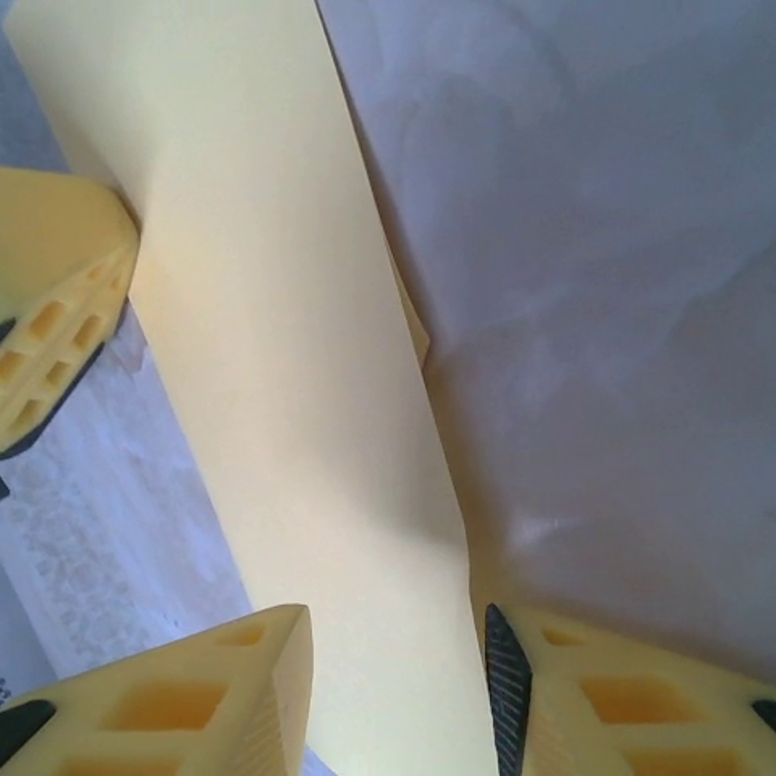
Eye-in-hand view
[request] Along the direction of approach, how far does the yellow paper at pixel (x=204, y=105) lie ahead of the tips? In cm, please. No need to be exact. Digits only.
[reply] 5
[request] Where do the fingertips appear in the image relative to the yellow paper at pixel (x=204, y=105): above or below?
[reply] below
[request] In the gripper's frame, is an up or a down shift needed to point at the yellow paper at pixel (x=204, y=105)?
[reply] up
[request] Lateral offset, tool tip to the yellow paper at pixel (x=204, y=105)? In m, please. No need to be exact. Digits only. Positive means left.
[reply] +0.03
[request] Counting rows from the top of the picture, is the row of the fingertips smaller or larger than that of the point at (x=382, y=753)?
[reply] smaller
